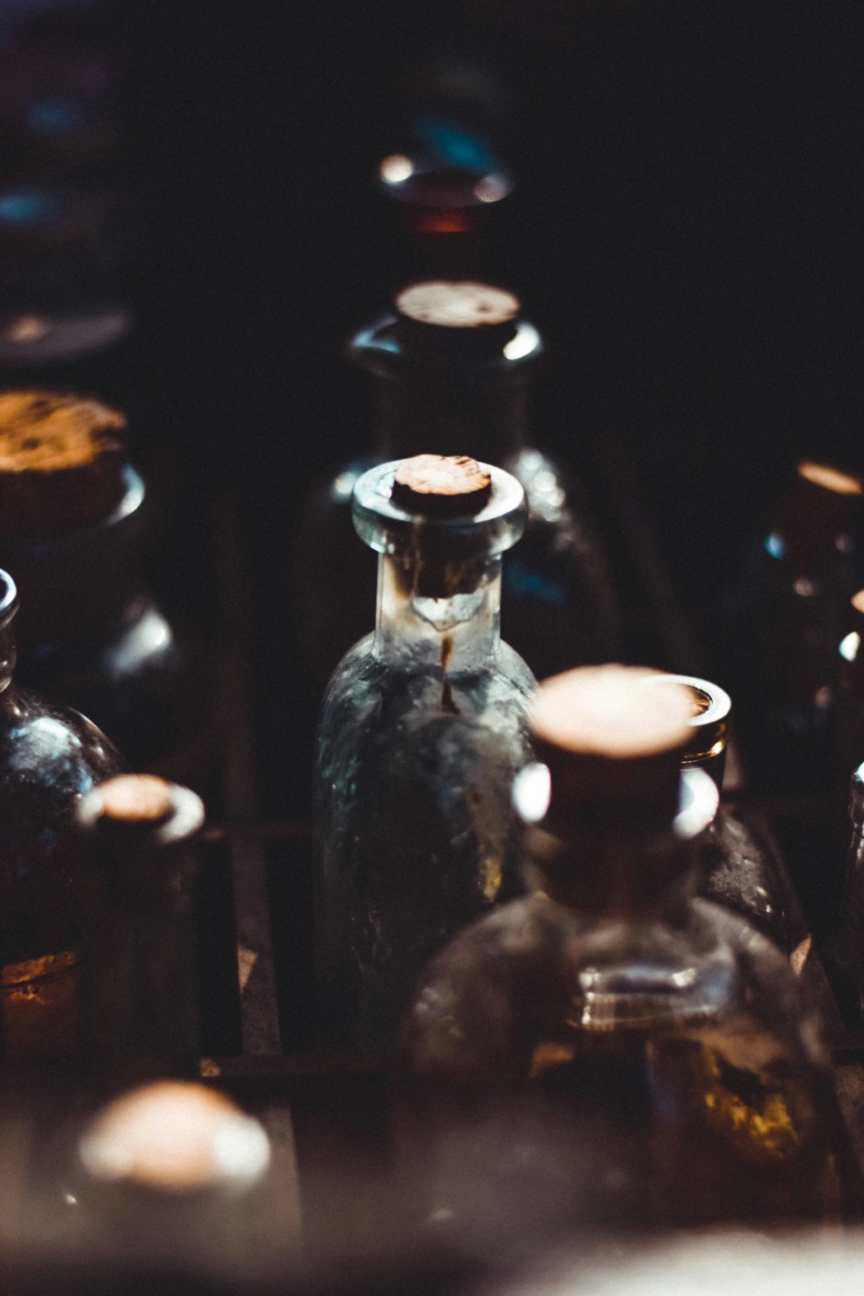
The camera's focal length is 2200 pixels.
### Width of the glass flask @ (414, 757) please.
0.038 m

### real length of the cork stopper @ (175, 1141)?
0.026 m

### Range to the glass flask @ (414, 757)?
0.421 m

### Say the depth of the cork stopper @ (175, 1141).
0.306 m

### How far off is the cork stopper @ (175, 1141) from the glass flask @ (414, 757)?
0.129 m

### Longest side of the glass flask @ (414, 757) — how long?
0.114 m

